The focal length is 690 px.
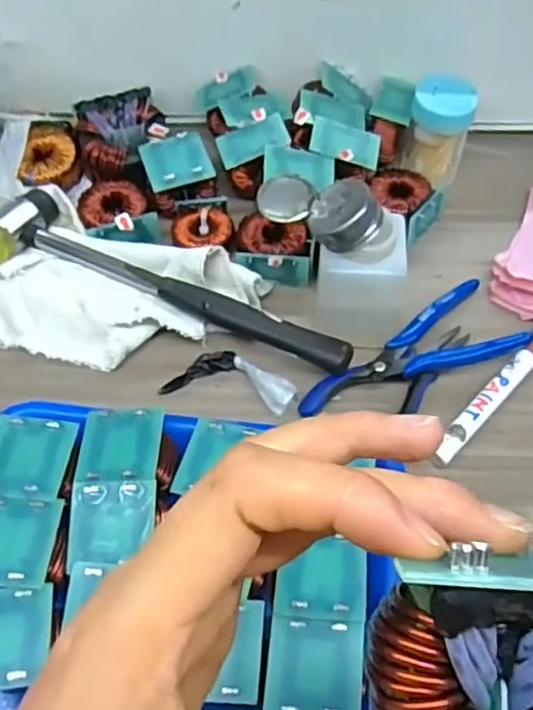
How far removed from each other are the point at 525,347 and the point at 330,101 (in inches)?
9.17

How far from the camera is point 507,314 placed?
1.572ft

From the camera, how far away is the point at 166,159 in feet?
1.650

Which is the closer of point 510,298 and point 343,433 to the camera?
point 343,433

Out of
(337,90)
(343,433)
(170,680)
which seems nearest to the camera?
(170,680)

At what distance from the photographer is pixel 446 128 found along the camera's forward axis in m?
0.501

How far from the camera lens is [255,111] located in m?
0.510

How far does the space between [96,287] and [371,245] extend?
19.4 cm

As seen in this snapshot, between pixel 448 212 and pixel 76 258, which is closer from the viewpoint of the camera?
pixel 76 258

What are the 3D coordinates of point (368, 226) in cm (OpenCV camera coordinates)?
(5.8, -7.3, 39.1)

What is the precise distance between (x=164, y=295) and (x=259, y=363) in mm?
79

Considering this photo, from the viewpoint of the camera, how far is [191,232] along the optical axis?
50.1cm

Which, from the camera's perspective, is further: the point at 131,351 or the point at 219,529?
the point at 131,351

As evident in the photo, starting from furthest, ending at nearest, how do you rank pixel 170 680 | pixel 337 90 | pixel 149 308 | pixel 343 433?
pixel 337 90, pixel 149 308, pixel 343 433, pixel 170 680

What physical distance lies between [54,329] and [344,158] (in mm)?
234

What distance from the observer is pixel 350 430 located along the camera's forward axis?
157 mm

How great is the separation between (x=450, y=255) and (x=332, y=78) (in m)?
0.163

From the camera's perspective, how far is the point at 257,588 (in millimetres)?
181

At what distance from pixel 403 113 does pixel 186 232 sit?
0.185m

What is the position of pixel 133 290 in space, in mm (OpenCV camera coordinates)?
(-89, -44, 477)

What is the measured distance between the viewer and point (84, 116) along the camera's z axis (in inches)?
21.15

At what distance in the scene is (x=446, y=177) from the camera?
21.42 inches

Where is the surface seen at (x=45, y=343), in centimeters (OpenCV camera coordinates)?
(-14.7, -0.7, 47.3)
